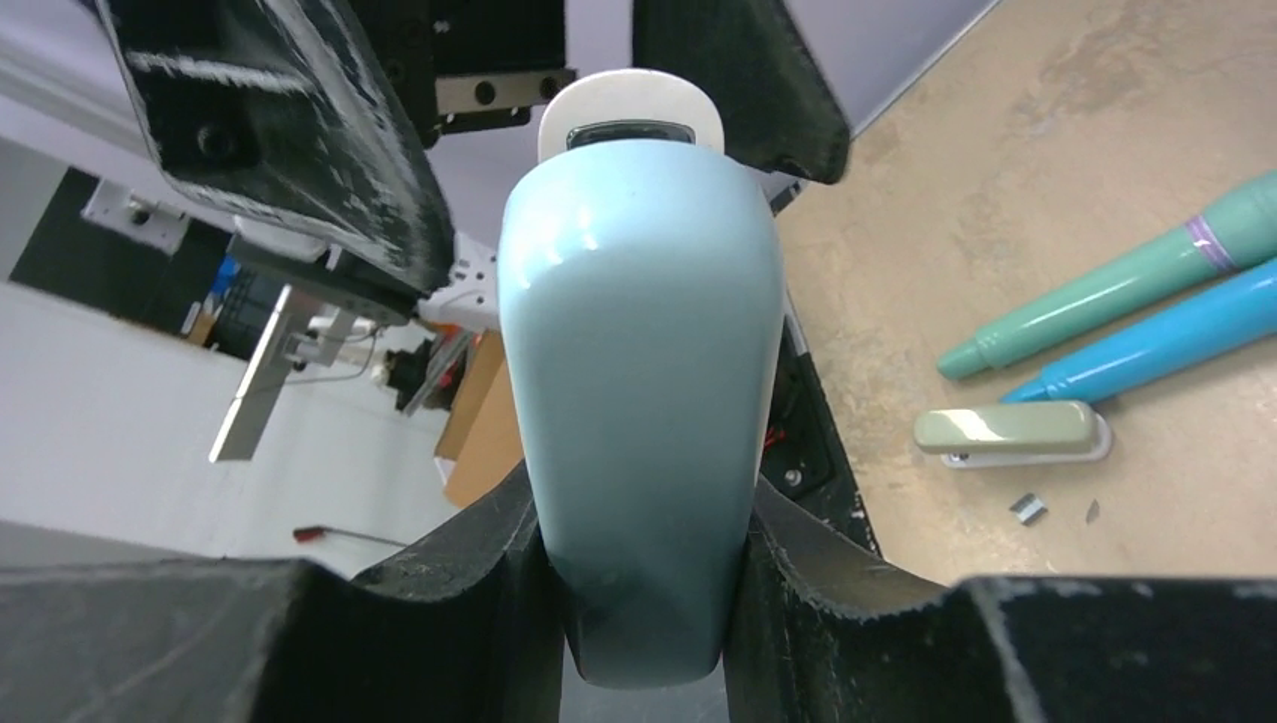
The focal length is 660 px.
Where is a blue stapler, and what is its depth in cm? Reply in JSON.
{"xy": [640, 347], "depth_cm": 6.1}
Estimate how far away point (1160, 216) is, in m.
0.413
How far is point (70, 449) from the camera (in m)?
2.141
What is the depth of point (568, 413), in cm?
6.6
